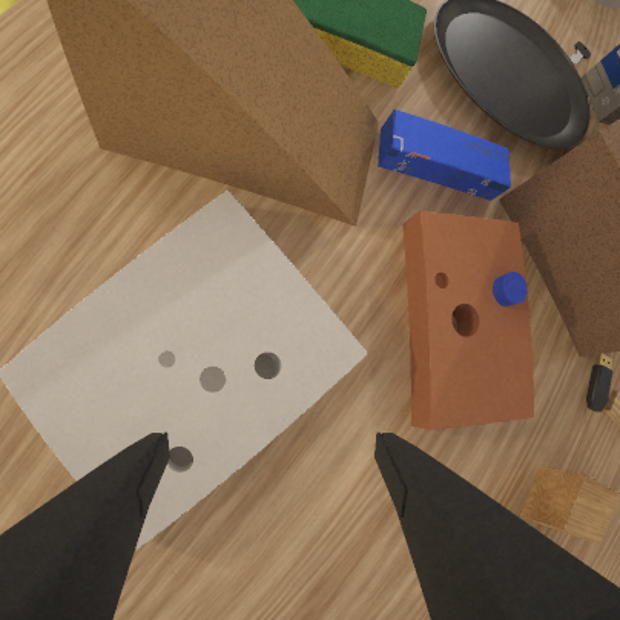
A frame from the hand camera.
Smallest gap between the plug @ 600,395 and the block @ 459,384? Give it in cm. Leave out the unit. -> 6.9
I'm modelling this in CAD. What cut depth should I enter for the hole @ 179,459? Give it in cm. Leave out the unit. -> 1.6
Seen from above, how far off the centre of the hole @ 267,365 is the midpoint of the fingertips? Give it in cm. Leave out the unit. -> 3.0
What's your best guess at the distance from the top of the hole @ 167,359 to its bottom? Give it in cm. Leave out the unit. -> 0.3
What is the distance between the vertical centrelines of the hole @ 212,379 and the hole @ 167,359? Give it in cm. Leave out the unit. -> 2.3
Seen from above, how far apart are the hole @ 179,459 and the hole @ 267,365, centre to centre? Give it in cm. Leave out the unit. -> 6.0
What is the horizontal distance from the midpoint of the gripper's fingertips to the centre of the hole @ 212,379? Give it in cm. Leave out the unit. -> 2.9
